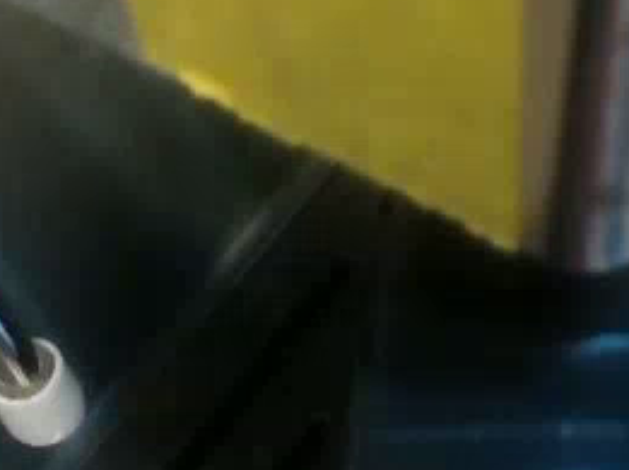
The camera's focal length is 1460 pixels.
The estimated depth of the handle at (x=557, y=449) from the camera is 8.8 cm.
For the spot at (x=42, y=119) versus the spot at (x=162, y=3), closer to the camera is the spot at (x=162, y=3).
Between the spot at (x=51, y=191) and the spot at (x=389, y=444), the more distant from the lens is the spot at (x=51, y=191).
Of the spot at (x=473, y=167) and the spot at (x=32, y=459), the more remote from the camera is the spot at (x=32, y=459).
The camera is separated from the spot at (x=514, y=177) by 7.6 cm.
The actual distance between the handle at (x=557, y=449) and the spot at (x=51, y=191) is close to 15.5 cm.
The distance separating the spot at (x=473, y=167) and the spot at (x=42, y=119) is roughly 15.3 cm.
